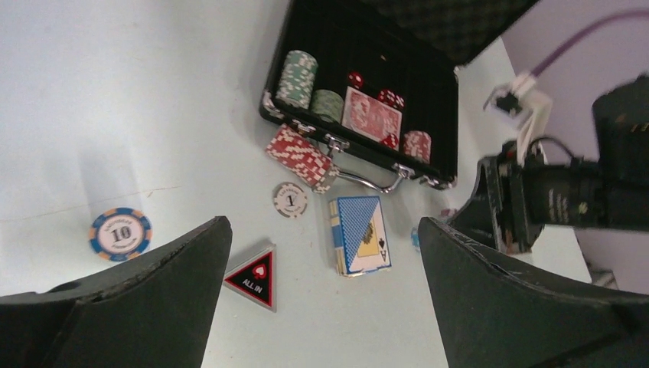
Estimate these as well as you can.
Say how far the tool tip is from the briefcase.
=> 348mm
